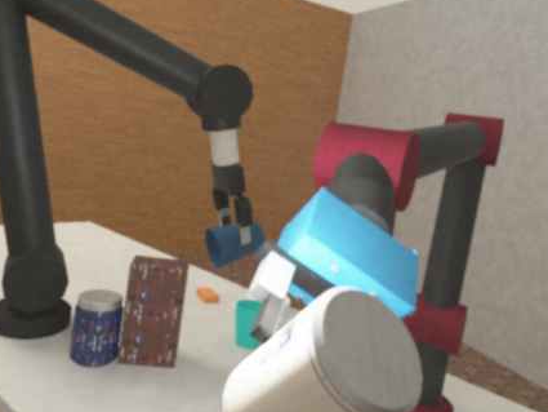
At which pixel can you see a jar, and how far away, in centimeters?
(97, 328), 82.3 centimeters

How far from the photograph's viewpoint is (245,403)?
0.994ft

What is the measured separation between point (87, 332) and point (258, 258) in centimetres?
57.2

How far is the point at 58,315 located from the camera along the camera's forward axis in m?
0.930

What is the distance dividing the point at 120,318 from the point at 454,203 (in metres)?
0.571

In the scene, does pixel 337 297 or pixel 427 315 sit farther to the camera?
pixel 427 315

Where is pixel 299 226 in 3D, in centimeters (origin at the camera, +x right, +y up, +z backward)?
(1.9, -1.5, -37.4)

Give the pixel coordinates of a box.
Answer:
(152,311)

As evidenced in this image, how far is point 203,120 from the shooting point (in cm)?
99.4

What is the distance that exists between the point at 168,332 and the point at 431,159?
0.532 m

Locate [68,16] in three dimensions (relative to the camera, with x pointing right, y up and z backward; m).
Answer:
(-0.346, 0.320, -0.842)

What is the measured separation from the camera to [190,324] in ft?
3.499

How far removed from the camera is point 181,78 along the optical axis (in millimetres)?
930

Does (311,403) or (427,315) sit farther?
(427,315)

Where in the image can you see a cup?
(245, 323)

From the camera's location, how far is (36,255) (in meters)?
0.886

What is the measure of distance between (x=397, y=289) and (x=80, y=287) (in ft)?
3.258

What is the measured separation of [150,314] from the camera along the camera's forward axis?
854 mm

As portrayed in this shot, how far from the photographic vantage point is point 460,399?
91.5cm
